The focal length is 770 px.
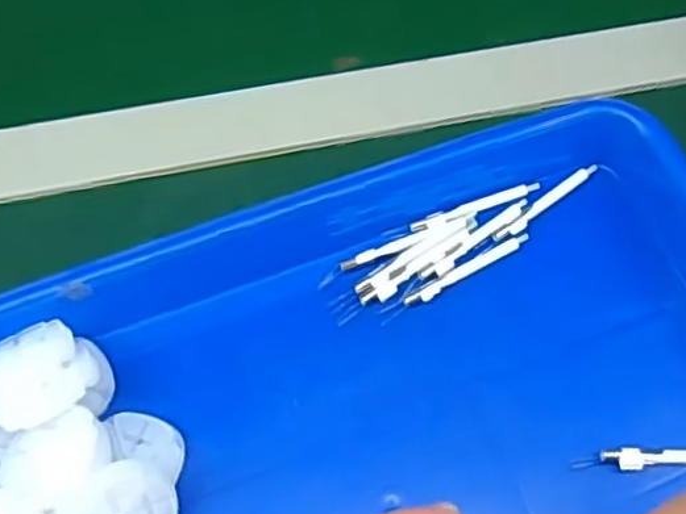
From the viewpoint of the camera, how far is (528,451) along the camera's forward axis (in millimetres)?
286

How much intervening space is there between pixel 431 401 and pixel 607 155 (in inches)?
5.27

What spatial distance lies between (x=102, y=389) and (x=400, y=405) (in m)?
0.111

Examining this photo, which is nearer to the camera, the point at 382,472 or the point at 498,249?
the point at 382,472

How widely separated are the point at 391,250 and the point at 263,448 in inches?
3.64

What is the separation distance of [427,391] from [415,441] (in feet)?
0.064

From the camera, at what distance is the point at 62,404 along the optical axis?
0.913ft

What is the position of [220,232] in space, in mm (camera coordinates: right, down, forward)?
(-49, -11, 333)

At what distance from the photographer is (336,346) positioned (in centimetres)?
31.0

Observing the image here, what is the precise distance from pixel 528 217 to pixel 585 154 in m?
0.041

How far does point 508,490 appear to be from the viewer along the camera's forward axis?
0.281 metres

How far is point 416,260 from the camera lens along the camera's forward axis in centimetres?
32.0

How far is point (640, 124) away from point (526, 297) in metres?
0.092

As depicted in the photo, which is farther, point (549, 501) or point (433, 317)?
point (433, 317)

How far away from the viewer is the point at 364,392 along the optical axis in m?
0.302

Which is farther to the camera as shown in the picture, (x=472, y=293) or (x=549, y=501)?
(x=472, y=293)

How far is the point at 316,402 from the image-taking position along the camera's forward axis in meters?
0.302

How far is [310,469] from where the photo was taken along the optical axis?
0.291 m

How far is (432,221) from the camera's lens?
0.328 metres

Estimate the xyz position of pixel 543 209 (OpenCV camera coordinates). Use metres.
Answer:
(0.088, -0.021, 0.328)

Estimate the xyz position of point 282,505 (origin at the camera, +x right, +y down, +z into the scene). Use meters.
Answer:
(-0.020, 0.089, 0.286)
